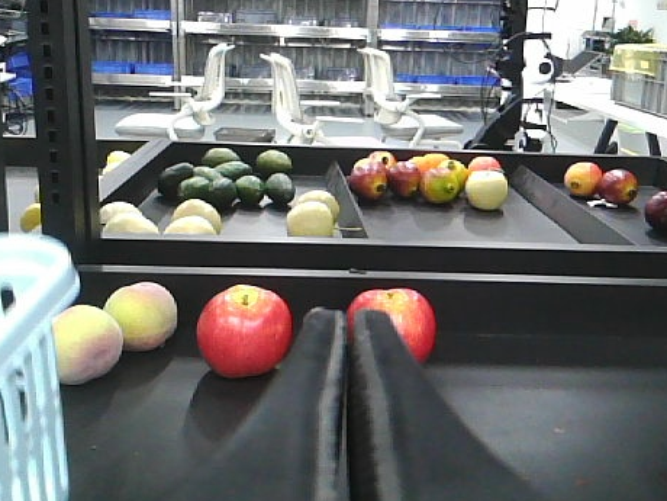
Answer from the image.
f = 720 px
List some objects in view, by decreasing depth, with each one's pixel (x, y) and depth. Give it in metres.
red apple: [403, 177]; 1.439 m
red apple: [616, 186]; 1.433 m
red apple: [369, 180]; 1.397 m
pale yellow fruit: [190, 206]; 1.099 m
pale yellow fruit: [312, 218]; 1.086 m
pale yellow fruit: [196, 225]; 1.013 m
pale yellow fruit: [125, 222]; 0.996 m
pale yellow fruit: [145, 312]; 0.773 m
red apple: [242, 331]; 0.709 m
pale yellow fruit: [89, 341]; 0.695 m

